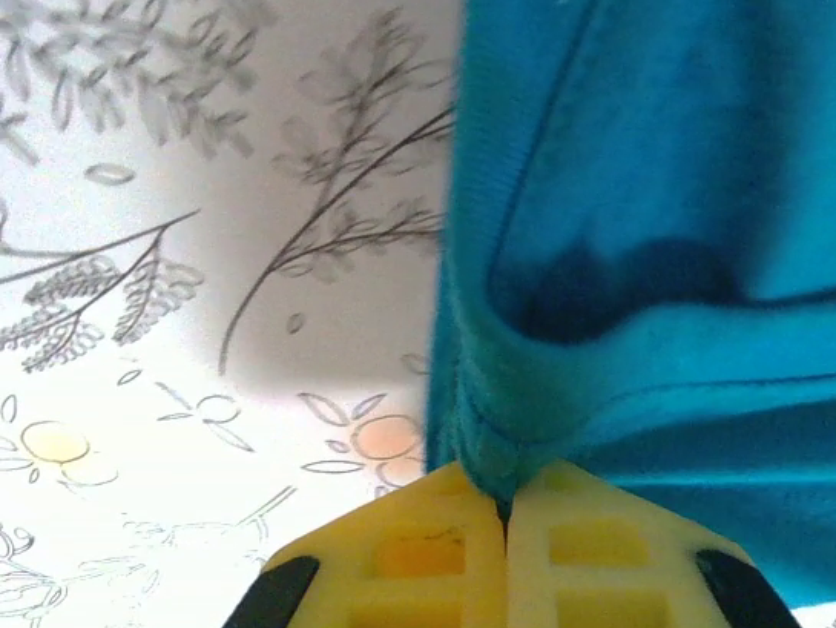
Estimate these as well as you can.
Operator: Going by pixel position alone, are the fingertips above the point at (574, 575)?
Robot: Yes
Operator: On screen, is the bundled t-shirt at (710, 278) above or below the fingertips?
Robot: Above
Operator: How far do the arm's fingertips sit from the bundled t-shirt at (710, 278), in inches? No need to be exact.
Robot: About 2 inches
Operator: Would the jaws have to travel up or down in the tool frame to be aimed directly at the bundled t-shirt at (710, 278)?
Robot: Up
